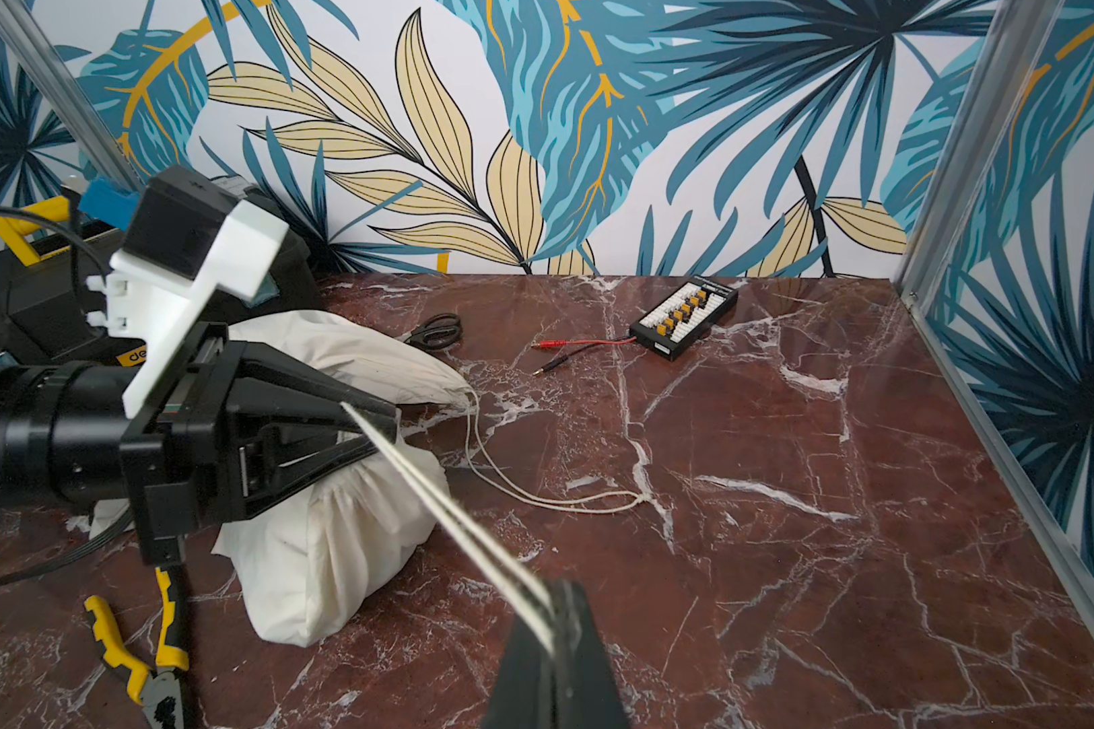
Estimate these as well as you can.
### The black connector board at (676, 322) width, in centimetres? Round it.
Somewhere near 7 centimetres.

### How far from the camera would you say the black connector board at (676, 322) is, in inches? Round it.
Its depth is about 23 inches.

